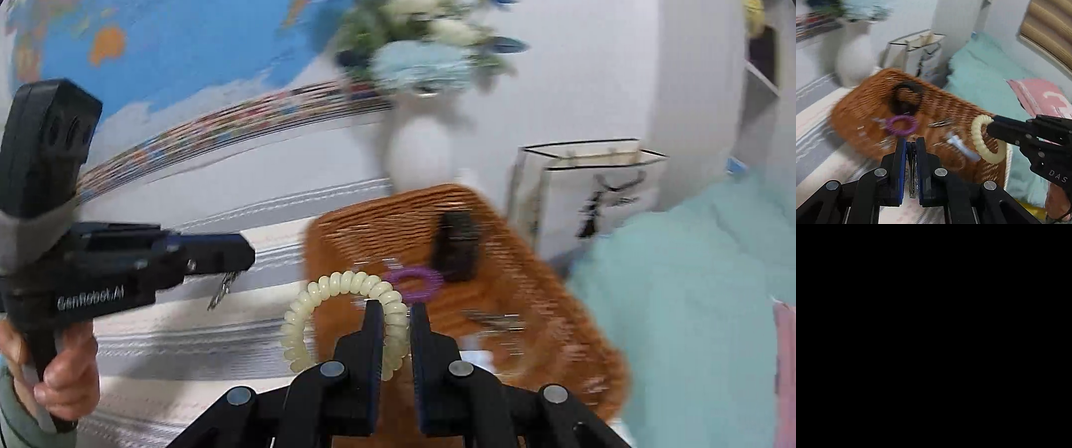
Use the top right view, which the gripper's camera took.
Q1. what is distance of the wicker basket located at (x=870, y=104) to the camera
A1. 11.2 inches

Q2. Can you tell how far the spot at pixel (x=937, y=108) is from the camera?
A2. 13.0 inches

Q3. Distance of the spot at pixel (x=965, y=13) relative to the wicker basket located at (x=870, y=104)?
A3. 26.4 inches

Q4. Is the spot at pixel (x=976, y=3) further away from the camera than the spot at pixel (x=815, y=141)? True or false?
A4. true

